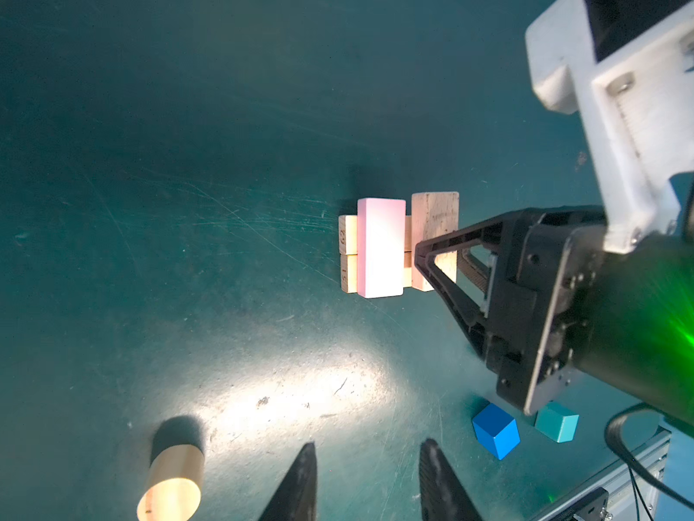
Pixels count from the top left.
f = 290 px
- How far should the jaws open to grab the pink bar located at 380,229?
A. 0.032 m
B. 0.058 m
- A.
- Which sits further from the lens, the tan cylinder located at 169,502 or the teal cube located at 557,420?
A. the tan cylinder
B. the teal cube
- B.
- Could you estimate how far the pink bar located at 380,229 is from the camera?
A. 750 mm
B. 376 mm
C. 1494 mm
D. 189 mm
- D.
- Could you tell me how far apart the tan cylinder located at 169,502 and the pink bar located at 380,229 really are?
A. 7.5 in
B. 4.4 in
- A.
